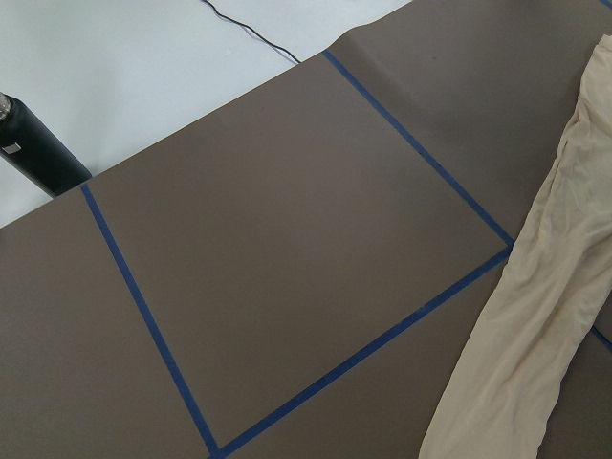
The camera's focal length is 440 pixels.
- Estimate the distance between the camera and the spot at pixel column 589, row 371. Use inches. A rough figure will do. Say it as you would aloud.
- Eighteen inches
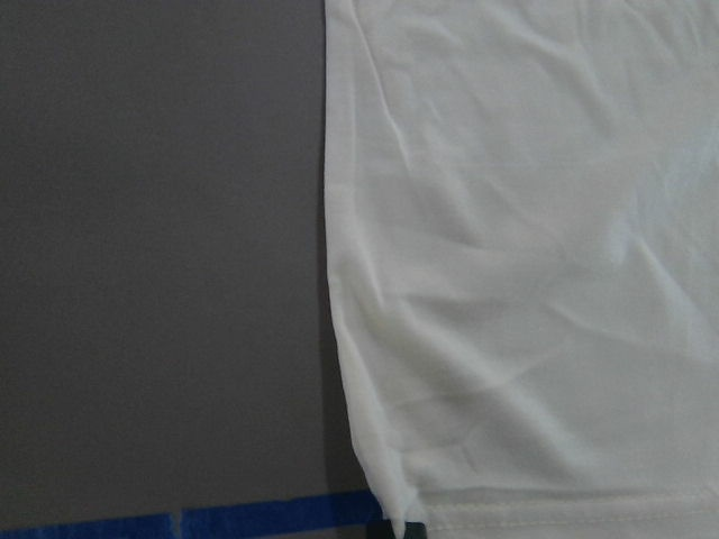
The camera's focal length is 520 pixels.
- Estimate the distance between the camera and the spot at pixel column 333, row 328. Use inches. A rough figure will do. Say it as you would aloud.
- Seven inches
